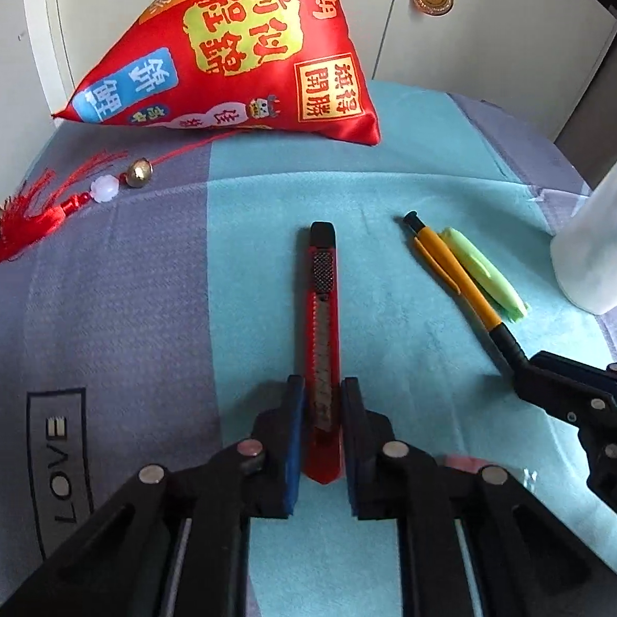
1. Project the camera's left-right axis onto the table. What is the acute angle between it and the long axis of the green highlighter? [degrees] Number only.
50
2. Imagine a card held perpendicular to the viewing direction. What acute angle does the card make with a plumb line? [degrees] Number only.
63
